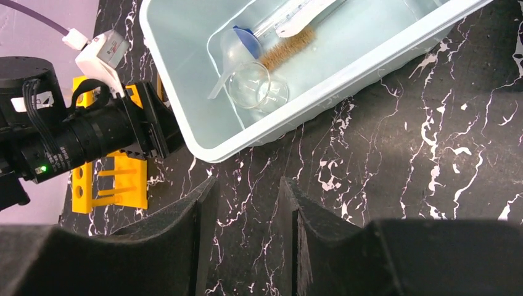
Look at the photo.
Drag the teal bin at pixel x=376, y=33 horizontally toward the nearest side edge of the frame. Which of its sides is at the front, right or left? Right
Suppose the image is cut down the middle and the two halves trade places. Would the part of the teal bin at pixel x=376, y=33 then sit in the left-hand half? Yes
